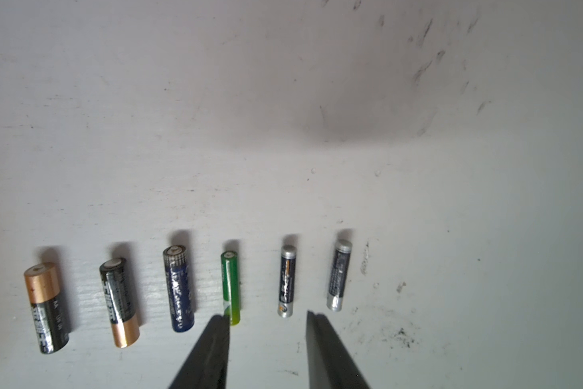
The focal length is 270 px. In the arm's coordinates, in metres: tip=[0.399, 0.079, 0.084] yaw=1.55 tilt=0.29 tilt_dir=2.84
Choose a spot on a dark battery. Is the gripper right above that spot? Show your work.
Dark battery: at (175, 264)
Going straight down, the gripper lands at: (256, 240)
Offset right in the picture: about -0.046 m
Offset up in the picture: about -0.007 m
Picture right, in the arm's axes = (cos(yaw), sin(yaw)) = (cos(1.55), sin(1.55)) = (0.021, 1.000)
Picture up, in the arm's axes = (-sin(yaw), cos(yaw)) = (-1.000, 0.021)
Move = offset right * picture right + offset up * picture up = -0.046 * (0.021, 1.000) + (-0.007) * (-1.000, 0.021) = (0.006, -0.046) m
New position = tip + move = (0.399, 0.079) + (0.006, -0.046) = (0.405, 0.033) m
Length of the move = sqrt(0.006^2 + (-0.046)^2) = 0.046 m
Lined up (within 0.02 m)? 0.046 >= 0.02, so no
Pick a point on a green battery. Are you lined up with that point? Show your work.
Green battery: at (229, 258)
Going straight down, the gripper lands at: (256, 240)
Offset right in the picture: about -0.016 m
Offset up in the picture: about -0.006 m
Picture right, in the arm's axes = (cos(yaw), sin(yaw)) = (cos(1.55), sin(1.55)) = (0.021, 1.000)
Picture up, in the arm's axes = (-sin(yaw), cos(yaw)) = (-1.000, 0.021)
Move = offset right * picture right + offset up * picture up = -0.016 * (0.021, 1.000) + (-0.006) * (-1.000, 0.021) = (0.006, -0.016) m
New position = tip + move = (0.399, 0.079) + (0.006, -0.016) = (0.405, 0.063) m
Length of the move = sqrt(0.006^2 + (-0.016)^2) = 0.017 m
Lined up (within 0.02 m)? 0.017 < 0.02, so yes
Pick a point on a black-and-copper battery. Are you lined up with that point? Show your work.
Black-and-copper battery: at (42, 279)
Going straight down, the gripper lands at: (256, 240)
Offset right in the picture: about -0.119 m
Offset up in the picture: about -0.013 m
Picture right, in the arm's axes = (cos(yaw), sin(yaw)) = (cos(1.55), sin(1.55)) = (0.021, 1.000)
Picture up, in the arm's axes = (-sin(yaw), cos(yaw)) = (-1.000, 0.021)
Move = offset right * picture right + offset up * picture up = -0.119 * (0.021, 1.000) + (-0.013) * (-1.000, 0.021) = (0.011, -0.119) m
New position = tip + move = (0.399, 0.079) + (0.011, -0.119) = (0.410, -0.040) m
Length of the move = sqrt(0.011^2 + (-0.119)^2) = 0.120 m
Lined up (within 0.02 m)? 0.120 >= 0.02, so no
